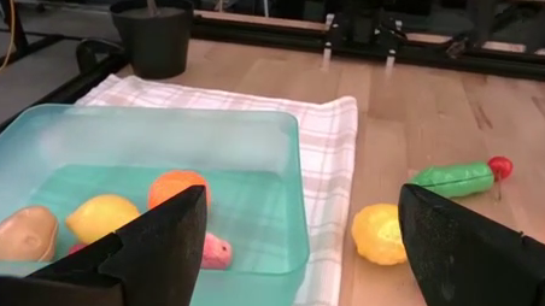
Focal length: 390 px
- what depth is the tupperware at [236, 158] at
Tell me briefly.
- 15.7 inches or so.
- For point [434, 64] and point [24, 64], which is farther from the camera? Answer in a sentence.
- Point [24, 64] is further.
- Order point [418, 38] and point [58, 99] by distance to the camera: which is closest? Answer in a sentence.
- Point [58, 99] is nearer.
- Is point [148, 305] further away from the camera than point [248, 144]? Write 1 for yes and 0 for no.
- 0
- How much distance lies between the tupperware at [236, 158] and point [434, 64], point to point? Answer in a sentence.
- They're about 16.6 inches apart.
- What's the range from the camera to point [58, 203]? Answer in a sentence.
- That's 13.8 inches.
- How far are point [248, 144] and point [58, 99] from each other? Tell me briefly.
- Close to 10.8 inches.
